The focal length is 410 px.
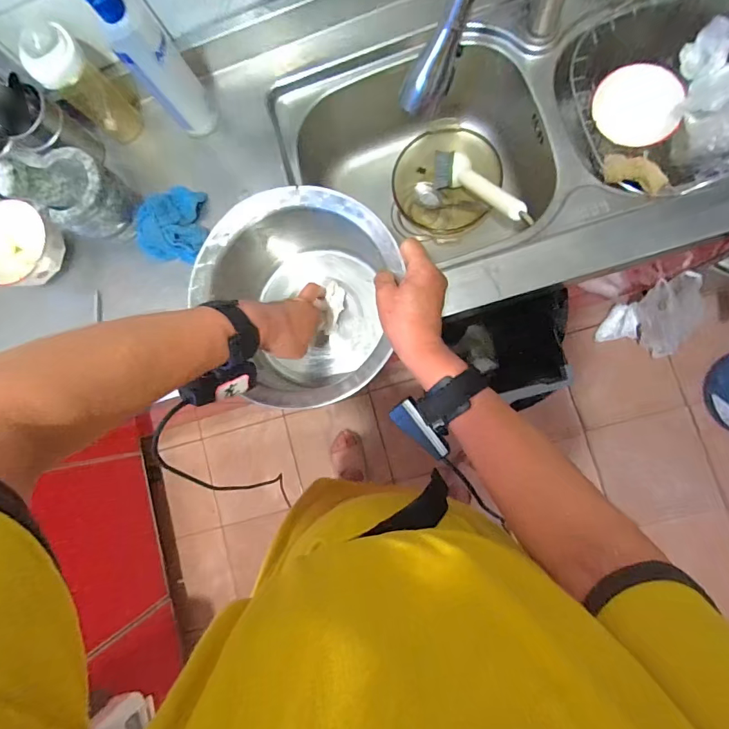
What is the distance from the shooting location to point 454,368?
0.386 metres

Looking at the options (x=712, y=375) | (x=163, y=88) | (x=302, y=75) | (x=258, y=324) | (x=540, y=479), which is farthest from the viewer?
(x=712, y=375)

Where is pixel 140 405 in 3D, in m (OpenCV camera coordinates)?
(-0.150, 0.027, 0.277)

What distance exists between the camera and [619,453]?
117.7cm

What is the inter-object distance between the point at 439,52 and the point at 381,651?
1.770 feet

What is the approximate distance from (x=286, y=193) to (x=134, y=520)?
3.774ft

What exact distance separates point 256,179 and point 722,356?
4.104 feet

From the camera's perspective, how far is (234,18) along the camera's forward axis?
585 mm

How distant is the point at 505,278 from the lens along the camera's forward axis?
55.0 centimetres

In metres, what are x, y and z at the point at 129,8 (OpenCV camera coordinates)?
(-0.263, -0.398, 0.461)

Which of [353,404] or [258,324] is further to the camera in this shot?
[353,404]

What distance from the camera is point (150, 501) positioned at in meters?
1.250

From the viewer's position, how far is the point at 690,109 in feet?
1.828

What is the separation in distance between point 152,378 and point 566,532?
1.073 feet

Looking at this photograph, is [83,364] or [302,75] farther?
[302,75]

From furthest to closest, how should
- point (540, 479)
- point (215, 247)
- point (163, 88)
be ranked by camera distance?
point (163, 88), point (215, 247), point (540, 479)

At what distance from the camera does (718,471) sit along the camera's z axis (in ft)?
3.631

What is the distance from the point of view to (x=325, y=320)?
22.36 inches

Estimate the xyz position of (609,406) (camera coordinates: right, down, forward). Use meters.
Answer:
(0.703, 0.119, 1.184)

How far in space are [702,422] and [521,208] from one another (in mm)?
970

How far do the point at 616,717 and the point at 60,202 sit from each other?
0.720 m

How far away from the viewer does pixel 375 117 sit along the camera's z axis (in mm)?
724

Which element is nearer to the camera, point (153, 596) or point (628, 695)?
point (628, 695)
